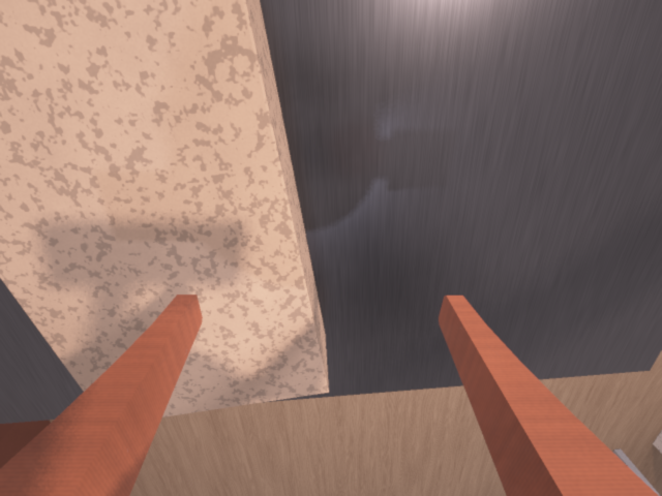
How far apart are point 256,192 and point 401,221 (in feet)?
0.32

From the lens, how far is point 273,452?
4.661 ft

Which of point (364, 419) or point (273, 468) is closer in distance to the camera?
point (364, 419)

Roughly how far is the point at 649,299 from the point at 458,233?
0.533 ft

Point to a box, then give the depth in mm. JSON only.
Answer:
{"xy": [155, 193], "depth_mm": 126}

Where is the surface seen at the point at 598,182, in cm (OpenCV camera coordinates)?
(15.8, -3.9, 19.0)

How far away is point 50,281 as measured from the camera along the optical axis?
0.14 metres

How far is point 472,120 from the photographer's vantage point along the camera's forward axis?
0.17m

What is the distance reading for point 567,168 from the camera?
18.5cm

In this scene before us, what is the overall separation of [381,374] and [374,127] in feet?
0.60

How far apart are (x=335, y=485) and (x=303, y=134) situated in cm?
185.8

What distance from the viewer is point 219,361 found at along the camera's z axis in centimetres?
16.8

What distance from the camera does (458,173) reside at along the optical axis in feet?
0.60

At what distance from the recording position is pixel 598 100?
0.555ft

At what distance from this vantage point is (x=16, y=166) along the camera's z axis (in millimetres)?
119

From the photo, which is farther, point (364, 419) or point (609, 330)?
point (364, 419)

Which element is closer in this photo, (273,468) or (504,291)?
(504,291)

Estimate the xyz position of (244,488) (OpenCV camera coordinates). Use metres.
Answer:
(-0.411, 1.144, 1.535)
